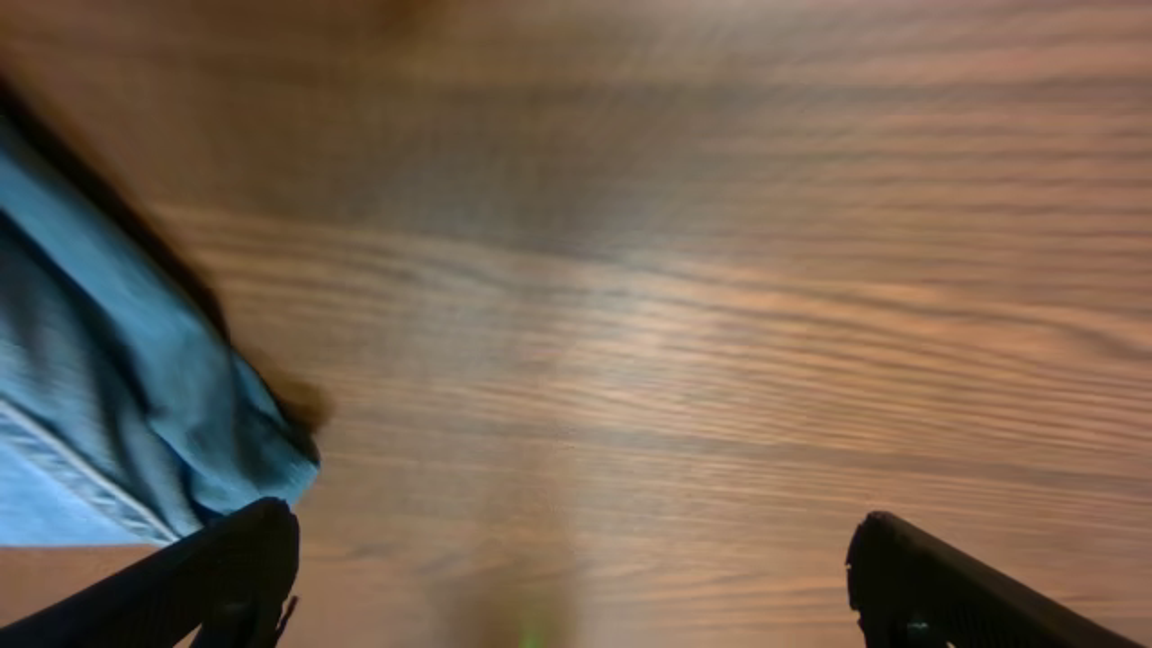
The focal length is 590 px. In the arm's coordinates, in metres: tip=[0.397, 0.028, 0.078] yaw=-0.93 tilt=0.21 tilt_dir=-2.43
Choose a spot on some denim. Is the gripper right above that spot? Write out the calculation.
Denim: at (150, 438)
Spot straight below the gripper: (571, 265)
Offset right in the picture ~ -0.118 m
Offset up in the picture ~ -0.041 m
Picture right, in the arm's axes = (cos(yaw), sin(yaw)) = (cos(-0.93), sin(-0.93)) = (0.598, -0.802)
Picture up, in the arm's axes = (-sin(yaw), cos(yaw)) = (0.802, 0.598)
Move = offset right * picture right + offset up * picture up = -0.118 * (0.598, -0.802) + (-0.041) * (0.802, 0.598) = (-0.103, 0.070) m
New position = tip + move = (0.397, 0.028) + (-0.103, 0.070) = (0.294, 0.098) m
Distance to move = sqrt((-0.103)**2 + 0.070**2) = 0.125 m
Lined up (within 0.02 m)? 0.125 >= 0.02, so no
